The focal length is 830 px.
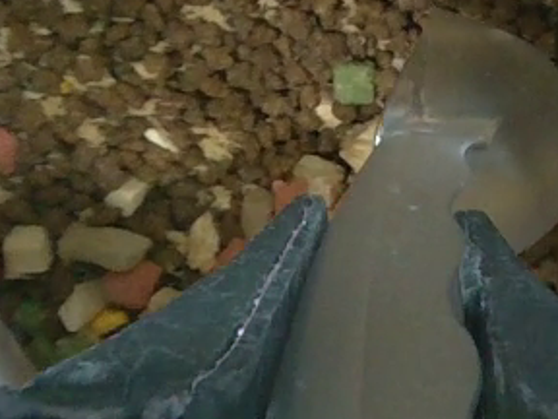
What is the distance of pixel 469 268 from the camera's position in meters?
0.111

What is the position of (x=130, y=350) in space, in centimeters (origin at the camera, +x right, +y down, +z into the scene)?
(-1.5, 1.4, 9.1)

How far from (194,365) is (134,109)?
17.7 cm

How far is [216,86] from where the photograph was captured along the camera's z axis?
0.249m

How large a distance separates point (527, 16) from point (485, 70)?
3.9cm

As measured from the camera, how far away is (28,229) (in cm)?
25.8

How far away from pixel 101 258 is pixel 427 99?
0.384 feet

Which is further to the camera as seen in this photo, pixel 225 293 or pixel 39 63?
pixel 39 63

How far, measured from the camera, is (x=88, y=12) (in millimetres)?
246

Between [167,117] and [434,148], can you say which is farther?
[167,117]

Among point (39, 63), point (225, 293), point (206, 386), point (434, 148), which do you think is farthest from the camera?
point (39, 63)

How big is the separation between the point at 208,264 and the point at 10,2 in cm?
9.3

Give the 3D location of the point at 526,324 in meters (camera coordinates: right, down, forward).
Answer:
(0.027, 0.012, 0.088)

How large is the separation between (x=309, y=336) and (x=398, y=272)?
0.019 m

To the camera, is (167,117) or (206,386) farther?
(167,117)

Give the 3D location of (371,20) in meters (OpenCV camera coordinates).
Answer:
(0.026, -0.054, 0.231)

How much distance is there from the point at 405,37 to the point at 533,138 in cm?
6.0

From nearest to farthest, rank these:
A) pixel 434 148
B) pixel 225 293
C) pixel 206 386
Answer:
pixel 206 386
pixel 225 293
pixel 434 148

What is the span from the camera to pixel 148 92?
0.824 feet

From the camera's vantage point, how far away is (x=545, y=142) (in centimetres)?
18.6

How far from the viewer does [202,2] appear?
0.796ft

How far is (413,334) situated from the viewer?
0.104 m

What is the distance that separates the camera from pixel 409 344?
102 mm
